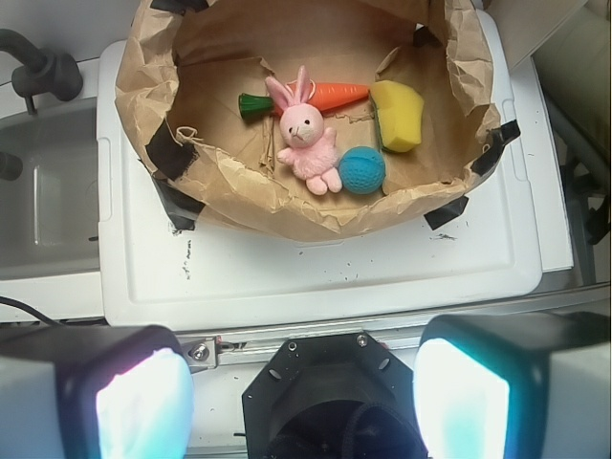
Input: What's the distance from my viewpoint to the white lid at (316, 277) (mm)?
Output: 283
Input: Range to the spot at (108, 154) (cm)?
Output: 29.7
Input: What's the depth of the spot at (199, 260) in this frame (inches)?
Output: 11.3
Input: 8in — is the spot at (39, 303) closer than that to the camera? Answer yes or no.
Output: No
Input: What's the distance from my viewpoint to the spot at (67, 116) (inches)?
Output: 12.5
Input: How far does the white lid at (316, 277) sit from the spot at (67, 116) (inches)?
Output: 12.2
